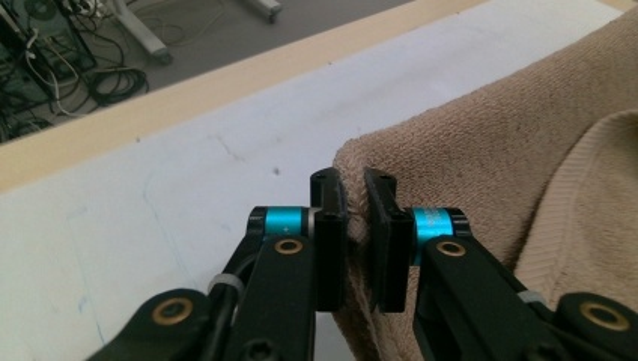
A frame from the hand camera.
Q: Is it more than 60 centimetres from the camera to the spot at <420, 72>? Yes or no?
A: No
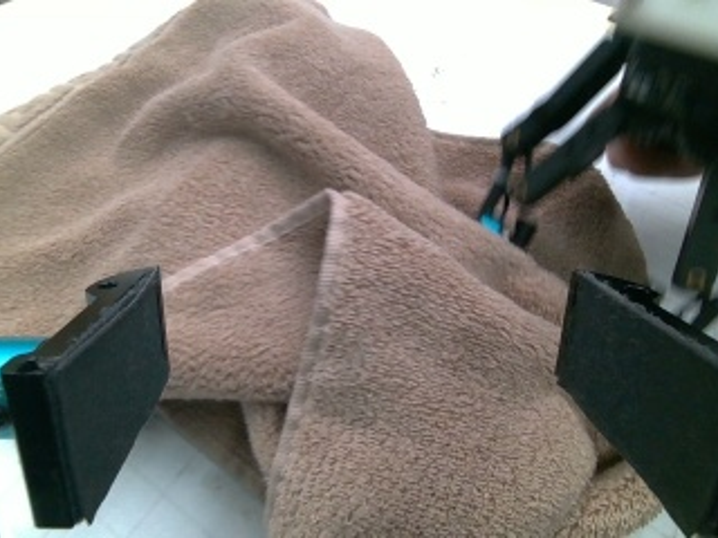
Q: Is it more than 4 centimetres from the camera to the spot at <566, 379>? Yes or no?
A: Yes
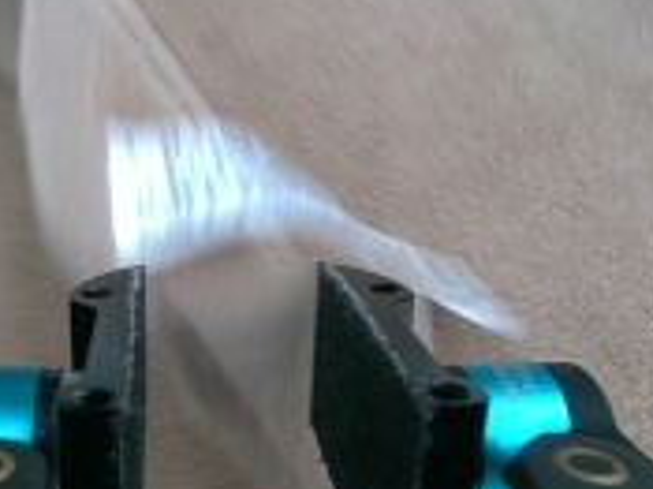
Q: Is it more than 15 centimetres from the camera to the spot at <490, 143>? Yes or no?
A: Yes
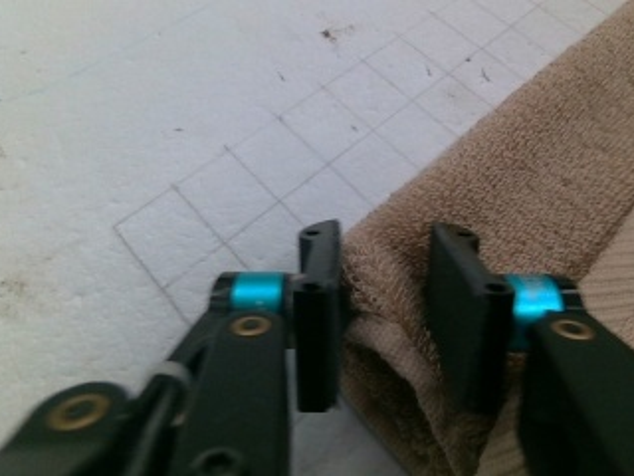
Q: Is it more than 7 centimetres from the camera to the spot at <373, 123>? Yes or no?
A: Yes
